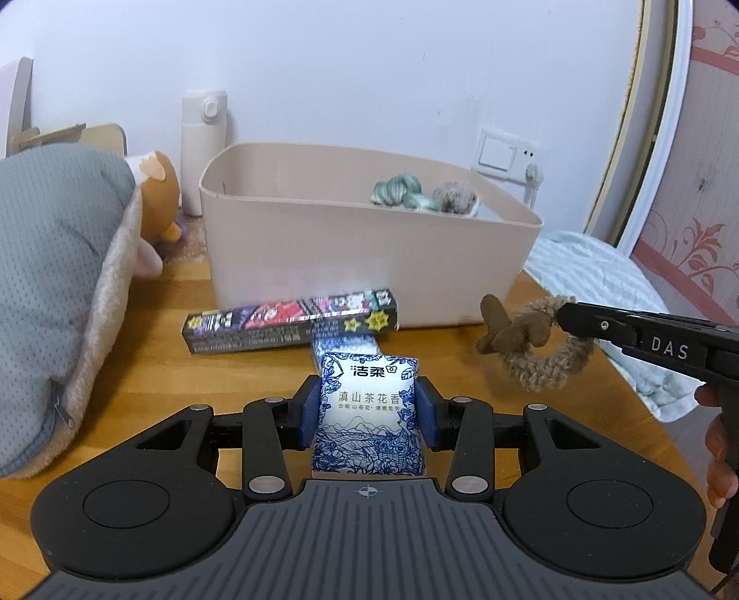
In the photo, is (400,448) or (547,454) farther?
(400,448)

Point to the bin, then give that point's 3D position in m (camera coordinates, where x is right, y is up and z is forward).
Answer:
(369, 263), at (0.001, 0.028, 0.246)

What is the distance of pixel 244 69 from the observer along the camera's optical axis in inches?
15.19

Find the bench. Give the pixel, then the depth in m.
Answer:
[153,378], 0.214 m

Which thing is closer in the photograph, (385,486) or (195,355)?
(385,486)

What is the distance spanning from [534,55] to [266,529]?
71.3 cm

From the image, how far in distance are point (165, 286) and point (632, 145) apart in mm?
965

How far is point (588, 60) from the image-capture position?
1.524 feet

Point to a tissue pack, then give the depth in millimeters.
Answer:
(368, 417), 134 millimeters

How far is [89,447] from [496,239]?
0.33 metres

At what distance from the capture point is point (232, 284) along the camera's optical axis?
0.24 m

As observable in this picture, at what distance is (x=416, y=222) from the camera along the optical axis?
22.8 centimetres

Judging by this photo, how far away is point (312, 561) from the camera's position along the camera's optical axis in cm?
4.2

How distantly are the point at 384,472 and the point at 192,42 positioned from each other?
545 millimetres

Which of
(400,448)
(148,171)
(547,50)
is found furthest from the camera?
(547,50)

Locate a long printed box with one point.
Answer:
(290, 320)

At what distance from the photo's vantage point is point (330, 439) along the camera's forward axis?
0.13 m

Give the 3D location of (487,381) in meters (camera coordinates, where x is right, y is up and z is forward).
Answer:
(0.102, -0.067, 0.275)

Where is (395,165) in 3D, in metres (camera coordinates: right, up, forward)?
(0.034, 0.170, 0.404)

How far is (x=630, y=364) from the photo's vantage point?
37.3 cm

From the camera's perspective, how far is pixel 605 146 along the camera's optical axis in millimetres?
602
